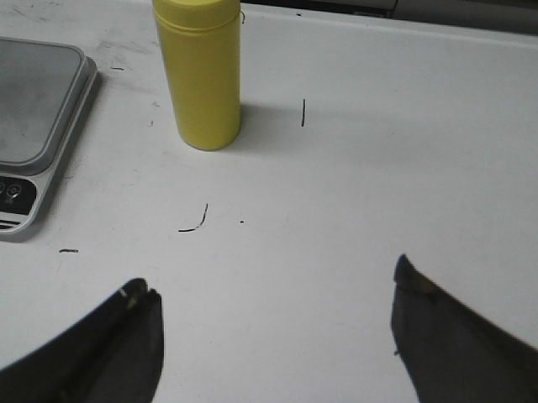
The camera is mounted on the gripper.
1. Which horizontal and vertical shift centers the end effector on the bottle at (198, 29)? Report lengths in centimeters.
left 5.1 / up 7.5
2. Looking at the image, is the scale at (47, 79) situated on the gripper's left or right?
left
3. Homework: in the wrist camera image, how far above or below the gripper axis is the scale? Report lengths in centimeters.
up 3.2
